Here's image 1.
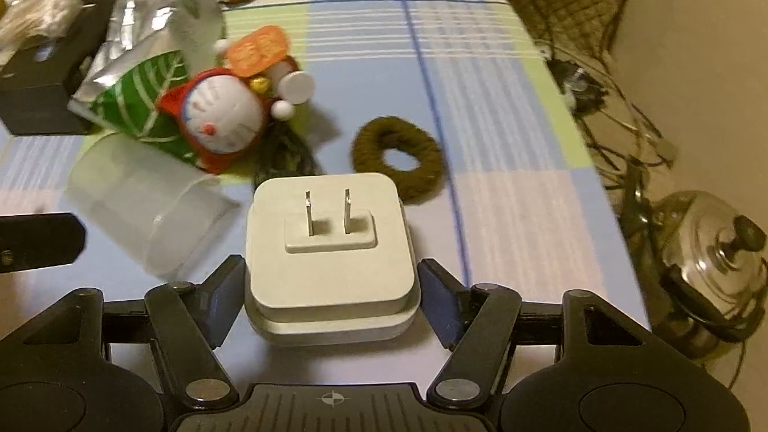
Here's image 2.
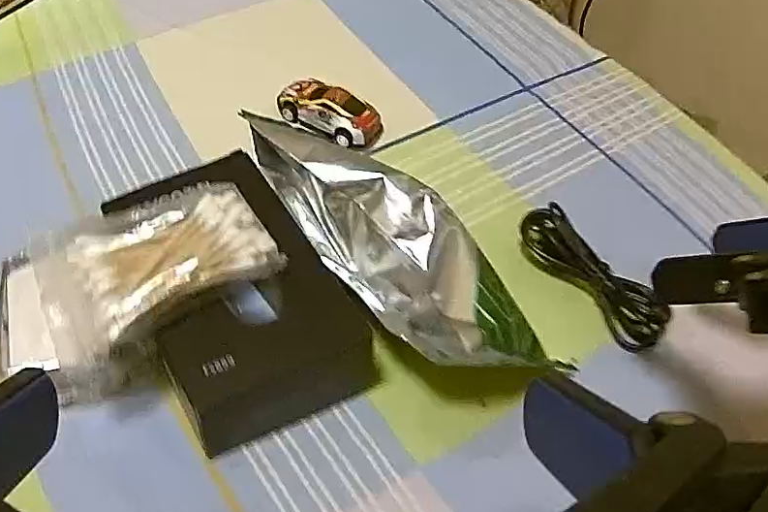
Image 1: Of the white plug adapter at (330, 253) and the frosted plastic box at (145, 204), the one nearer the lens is the white plug adapter.
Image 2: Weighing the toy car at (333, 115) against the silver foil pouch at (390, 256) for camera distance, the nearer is the silver foil pouch.
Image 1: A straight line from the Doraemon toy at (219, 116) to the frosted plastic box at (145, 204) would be 53 mm long.
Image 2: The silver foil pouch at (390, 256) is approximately 61 mm in width.
